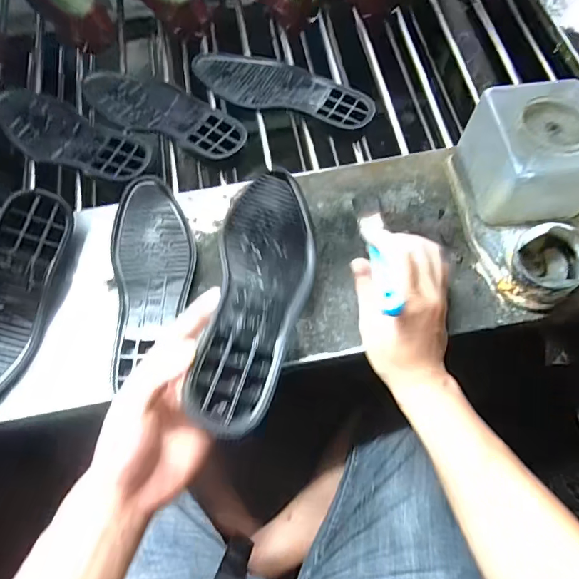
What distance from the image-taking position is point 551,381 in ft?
2.573

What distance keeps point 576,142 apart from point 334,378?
473 mm

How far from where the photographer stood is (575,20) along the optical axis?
0.620 m

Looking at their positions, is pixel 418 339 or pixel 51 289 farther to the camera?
pixel 51 289

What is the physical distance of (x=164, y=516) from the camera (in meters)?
0.540

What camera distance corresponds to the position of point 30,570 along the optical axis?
0.305m

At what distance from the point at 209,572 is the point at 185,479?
0.245 m

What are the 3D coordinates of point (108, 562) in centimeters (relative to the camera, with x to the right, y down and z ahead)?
(-13.2, 20.0, 30.7)

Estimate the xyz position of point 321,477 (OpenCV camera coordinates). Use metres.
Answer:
(0.051, 0.304, 0.679)

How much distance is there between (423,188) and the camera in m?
0.508

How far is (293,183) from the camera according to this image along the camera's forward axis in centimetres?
45.1

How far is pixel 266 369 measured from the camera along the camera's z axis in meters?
0.342

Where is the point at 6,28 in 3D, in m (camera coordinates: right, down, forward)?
(-0.481, -0.445, 0.714)

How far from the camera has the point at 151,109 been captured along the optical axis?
2.000 ft

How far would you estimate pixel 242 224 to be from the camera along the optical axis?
414mm

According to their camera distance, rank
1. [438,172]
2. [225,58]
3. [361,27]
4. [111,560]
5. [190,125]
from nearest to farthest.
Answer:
[111,560] → [438,172] → [190,125] → [225,58] → [361,27]

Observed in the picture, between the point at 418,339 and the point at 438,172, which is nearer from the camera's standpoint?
the point at 418,339

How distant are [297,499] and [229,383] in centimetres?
43.4

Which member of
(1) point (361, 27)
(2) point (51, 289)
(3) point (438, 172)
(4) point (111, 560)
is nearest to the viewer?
(4) point (111, 560)

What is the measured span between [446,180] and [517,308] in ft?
0.568

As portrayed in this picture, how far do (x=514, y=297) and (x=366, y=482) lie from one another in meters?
0.303

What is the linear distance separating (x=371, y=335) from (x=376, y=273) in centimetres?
6.1

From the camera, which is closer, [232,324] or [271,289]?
[232,324]
